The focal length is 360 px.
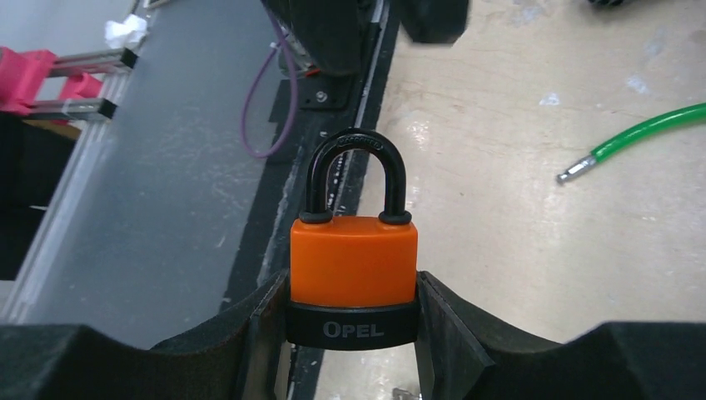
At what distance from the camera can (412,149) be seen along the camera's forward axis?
0.397 meters

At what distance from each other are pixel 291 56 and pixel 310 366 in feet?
1.276

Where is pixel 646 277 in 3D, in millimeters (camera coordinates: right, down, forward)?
(223, 56, 277)

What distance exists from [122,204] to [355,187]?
16.05 inches

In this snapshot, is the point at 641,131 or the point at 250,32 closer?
the point at 641,131

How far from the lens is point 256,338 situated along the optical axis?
0.090m

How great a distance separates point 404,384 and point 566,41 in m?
0.371

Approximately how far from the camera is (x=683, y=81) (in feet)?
1.011

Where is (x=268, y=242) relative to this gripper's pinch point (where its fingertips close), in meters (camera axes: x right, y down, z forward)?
(-0.107, 0.019, 0.282)

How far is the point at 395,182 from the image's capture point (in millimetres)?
116

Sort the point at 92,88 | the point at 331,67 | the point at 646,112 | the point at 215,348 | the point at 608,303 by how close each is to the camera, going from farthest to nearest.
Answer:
the point at 92,88, the point at 646,112, the point at 608,303, the point at 331,67, the point at 215,348

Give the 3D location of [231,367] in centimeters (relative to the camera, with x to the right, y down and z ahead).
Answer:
(-2.7, 3.4, 7.5)

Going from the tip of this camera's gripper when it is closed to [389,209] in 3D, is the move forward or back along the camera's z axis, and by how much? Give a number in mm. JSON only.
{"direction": "back", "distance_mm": 30}

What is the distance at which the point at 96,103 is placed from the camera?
2.162 ft

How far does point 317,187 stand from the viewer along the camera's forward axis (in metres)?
0.116

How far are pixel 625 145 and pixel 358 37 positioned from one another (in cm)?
28.3

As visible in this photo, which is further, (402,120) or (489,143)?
(402,120)

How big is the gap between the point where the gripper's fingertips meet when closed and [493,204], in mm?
235

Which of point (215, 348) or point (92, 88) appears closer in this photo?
point (215, 348)

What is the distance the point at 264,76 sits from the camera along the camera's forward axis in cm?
52.5

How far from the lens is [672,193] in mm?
287

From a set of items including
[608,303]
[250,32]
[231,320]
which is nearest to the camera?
[231,320]

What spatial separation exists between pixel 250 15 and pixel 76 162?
43.0 centimetres

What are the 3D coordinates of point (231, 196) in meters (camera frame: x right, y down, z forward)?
(-0.171, -0.011, 0.479)

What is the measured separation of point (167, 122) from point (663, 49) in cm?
64.8

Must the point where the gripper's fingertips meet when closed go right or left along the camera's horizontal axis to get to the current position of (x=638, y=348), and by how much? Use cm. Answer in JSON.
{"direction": "right", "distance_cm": 3.0}

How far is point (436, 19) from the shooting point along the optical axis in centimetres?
8.3
